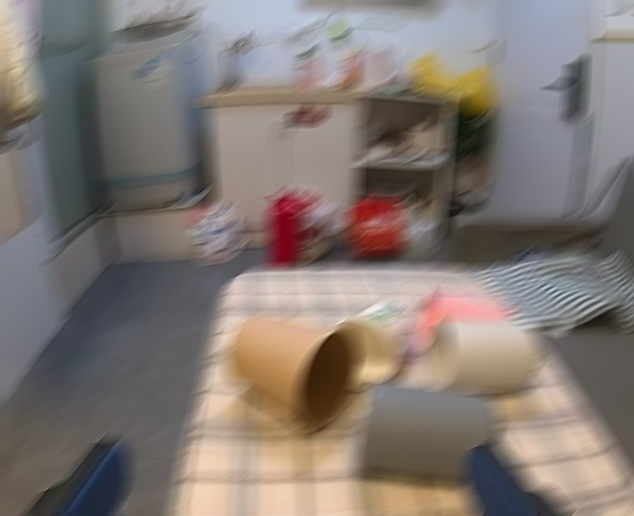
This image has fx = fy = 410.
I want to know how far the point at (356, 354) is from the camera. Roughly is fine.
~14 inches
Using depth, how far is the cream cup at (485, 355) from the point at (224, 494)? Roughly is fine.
~10 inches
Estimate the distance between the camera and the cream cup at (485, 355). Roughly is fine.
~14 inches
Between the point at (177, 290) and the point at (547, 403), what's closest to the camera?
the point at (547, 403)
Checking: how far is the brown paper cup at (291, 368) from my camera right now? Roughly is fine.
~12 inches
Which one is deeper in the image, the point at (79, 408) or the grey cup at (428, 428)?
the point at (79, 408)
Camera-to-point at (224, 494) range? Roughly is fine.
~10 inches
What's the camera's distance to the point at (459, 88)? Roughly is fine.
~78 inches
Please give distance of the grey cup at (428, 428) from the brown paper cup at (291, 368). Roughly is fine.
~4 inches
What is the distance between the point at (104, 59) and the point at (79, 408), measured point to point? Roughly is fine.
~61 inches
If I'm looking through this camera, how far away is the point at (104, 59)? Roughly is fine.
~62 inches
